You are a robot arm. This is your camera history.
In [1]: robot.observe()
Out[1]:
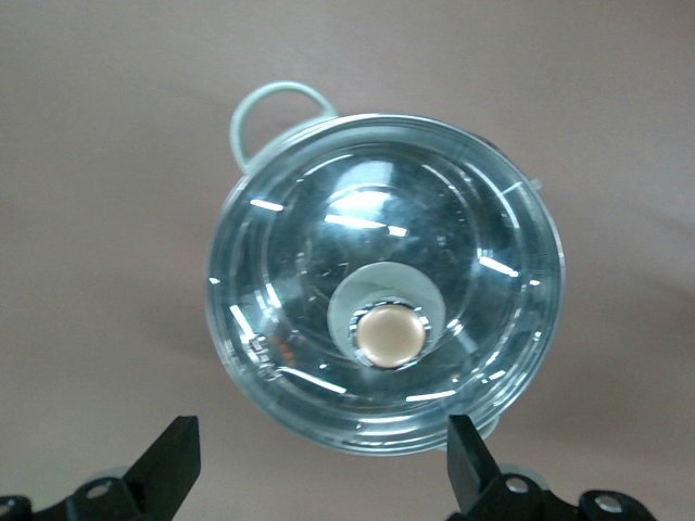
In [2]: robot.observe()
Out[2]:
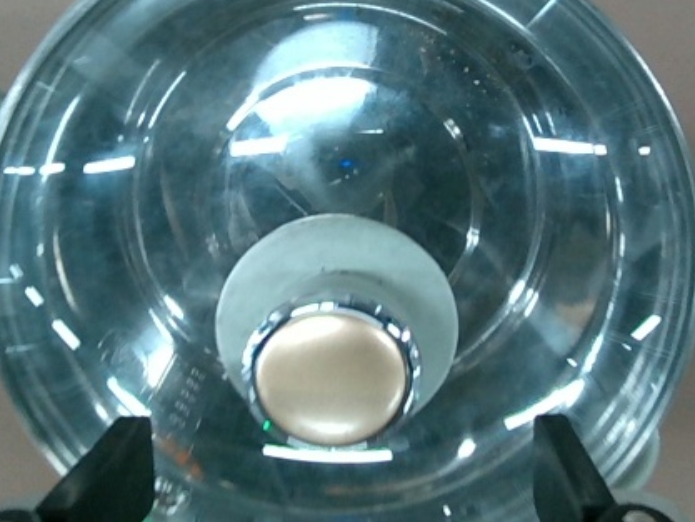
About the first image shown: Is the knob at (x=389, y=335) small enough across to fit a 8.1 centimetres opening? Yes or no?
yes
